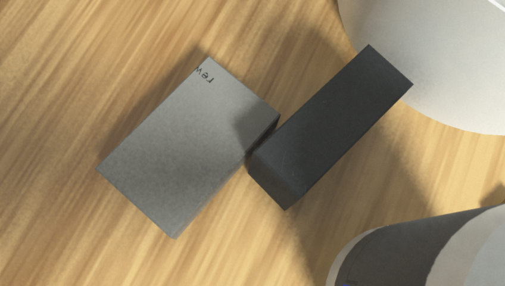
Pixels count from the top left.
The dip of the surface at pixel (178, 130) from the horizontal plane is 0°.
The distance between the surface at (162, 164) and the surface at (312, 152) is 6.3cm.
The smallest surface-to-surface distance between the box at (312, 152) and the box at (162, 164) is 0.4cm.
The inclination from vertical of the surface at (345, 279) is 0°.
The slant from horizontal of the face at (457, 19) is 90°.
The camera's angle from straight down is 16°.
